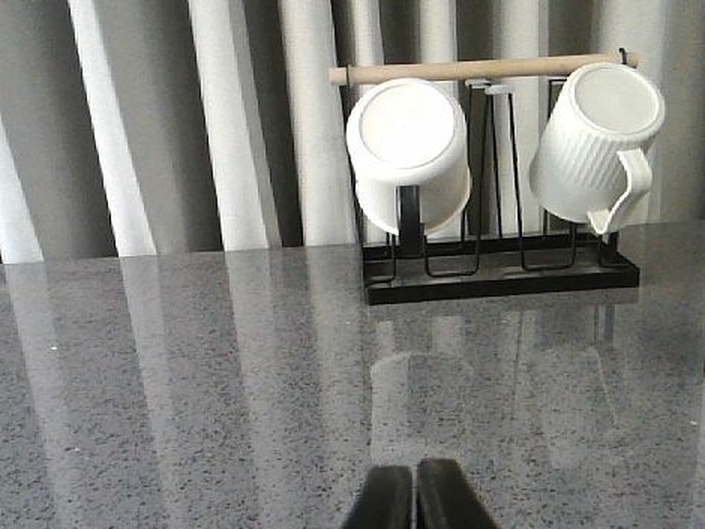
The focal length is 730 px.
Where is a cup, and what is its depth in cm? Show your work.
Position in the image: (590, 171)
Endpoints: (570, 221), (634, 71)
Size in pixels = sqrt((634 - 570)^2 + (221 - 71)^2) = 163 px
Physical size: about 11.9 cm
Depth = focal length * physical size / size in pixels = 730 * 11.9 / 163 = 53.3 cm
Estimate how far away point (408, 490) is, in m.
0.10
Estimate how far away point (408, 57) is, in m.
0.70
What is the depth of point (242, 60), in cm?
69.1
